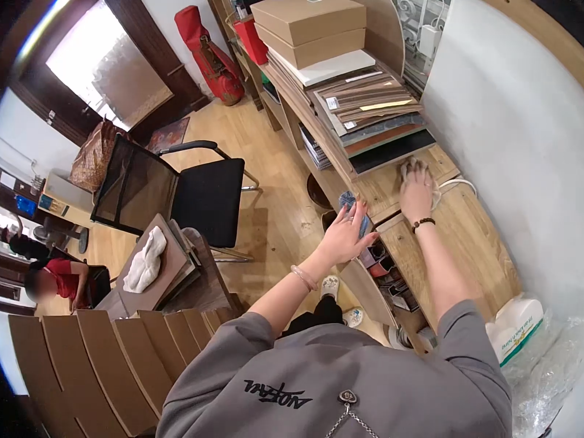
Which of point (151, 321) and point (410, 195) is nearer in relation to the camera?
point (151, 321)

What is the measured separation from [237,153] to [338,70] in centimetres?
152.5

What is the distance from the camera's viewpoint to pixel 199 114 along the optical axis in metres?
2.128

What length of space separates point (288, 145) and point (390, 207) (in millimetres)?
1316

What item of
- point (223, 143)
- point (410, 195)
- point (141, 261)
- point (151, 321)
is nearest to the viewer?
point (151, 321)

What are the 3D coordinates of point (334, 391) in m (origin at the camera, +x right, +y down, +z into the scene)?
(0.040, 0.185, 0.186)

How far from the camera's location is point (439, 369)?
7.01 inches

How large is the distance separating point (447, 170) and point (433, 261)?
0.289 m

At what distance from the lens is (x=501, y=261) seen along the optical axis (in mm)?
385

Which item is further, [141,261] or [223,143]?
[223,143]

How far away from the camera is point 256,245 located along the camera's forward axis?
155.3 centimetres

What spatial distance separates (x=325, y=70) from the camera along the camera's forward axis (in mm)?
460

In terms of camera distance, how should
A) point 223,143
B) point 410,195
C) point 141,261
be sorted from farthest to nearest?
point 223,143
point 141,261
point 410,195

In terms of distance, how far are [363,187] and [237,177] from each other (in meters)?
0.747

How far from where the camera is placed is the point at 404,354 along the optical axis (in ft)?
0.774

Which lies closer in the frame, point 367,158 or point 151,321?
point 151,321

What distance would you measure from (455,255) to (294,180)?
4.241 feet

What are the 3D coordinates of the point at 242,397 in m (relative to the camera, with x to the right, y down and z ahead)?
(-0.055, 0.171, 0.163)

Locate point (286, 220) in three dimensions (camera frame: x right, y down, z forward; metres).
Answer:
(-0.040, 0.013, 1.549)

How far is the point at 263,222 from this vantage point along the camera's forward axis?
156.8cm

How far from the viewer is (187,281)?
26.01 inches

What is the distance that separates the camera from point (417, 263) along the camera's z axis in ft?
1.434

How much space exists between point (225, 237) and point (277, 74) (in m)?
0.722
